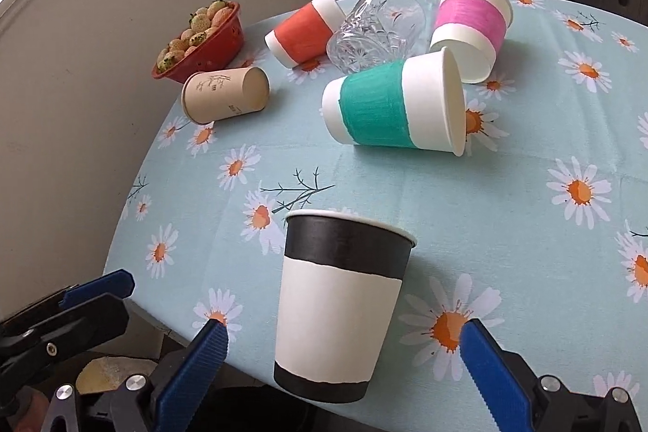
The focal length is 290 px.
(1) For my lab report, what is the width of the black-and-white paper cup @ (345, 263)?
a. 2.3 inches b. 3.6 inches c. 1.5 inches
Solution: a. 2.3 inches
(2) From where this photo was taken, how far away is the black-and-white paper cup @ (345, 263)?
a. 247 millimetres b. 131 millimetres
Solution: b. 131 millimetres
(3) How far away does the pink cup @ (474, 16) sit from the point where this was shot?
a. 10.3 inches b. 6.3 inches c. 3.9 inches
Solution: b. 6.3 inches
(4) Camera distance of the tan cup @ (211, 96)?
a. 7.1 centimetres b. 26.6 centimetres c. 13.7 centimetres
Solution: b. 26.6 centimetres
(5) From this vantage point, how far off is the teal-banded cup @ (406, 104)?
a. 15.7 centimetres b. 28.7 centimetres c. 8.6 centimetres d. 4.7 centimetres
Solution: a. 15.7 centimetres
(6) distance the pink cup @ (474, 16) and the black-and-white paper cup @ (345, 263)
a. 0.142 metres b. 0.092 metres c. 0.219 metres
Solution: c. 0.219 metres
